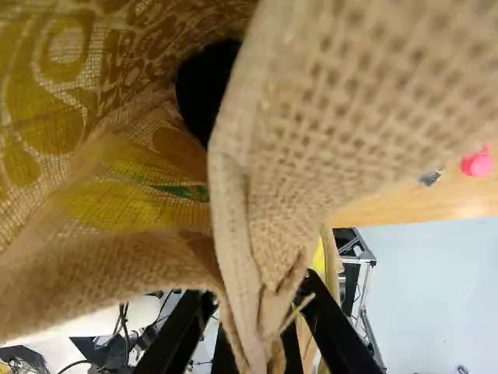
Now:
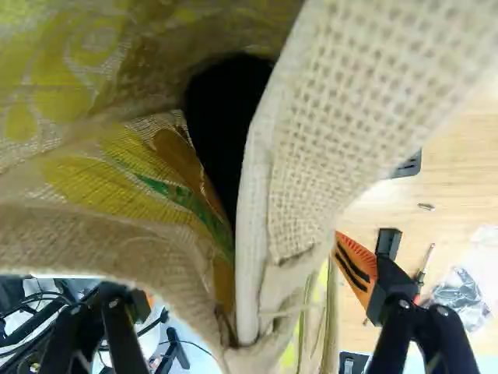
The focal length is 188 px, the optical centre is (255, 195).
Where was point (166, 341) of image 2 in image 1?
hidden
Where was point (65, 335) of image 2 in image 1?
on the gripper
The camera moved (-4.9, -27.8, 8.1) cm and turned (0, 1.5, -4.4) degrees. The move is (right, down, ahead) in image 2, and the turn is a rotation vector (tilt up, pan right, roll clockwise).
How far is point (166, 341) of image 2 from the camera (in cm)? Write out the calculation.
Same point in image 1: hidden, so can't triangulate
Estimated depth ≈ 169.4 cm
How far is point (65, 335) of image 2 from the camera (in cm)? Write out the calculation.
Same point in image 1: it moves with the camera, so can't triangulate
Estimated depth ≈ 8.9 cm
